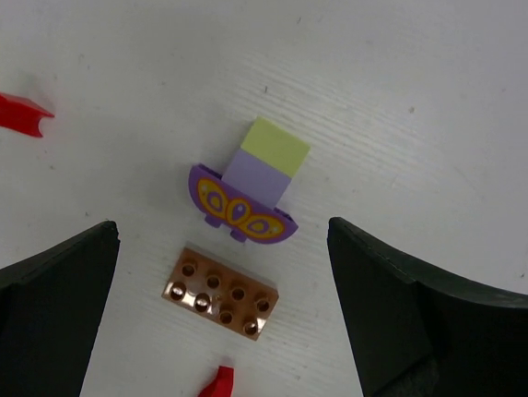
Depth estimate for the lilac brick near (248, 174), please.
About 0.186 m
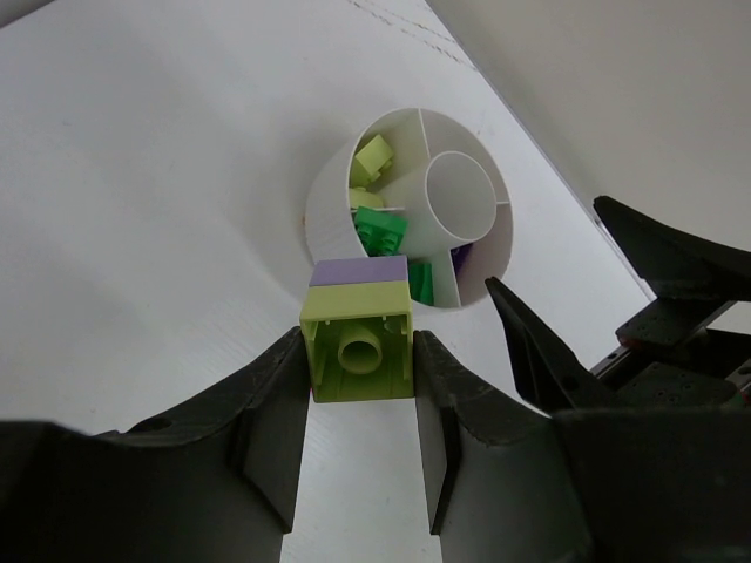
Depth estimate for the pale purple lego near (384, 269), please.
About 0.152 m
